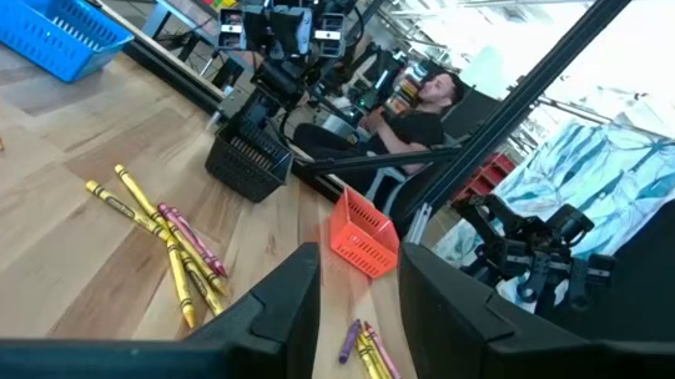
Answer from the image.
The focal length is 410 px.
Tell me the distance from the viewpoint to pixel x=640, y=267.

Around 61.8 centimetres.

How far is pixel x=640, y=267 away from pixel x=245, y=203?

Straight line: 59.8 centimetres.

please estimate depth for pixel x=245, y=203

The camera is 54.0 centimetres from pixel x=245, y=203.

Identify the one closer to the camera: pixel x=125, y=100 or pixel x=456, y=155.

Pixel x=125, y=100 is the nearer one.

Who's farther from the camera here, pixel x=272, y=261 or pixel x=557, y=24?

Pixel x=557, y=24 is further away.

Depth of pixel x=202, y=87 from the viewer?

Depth: 75.4 centimetres.

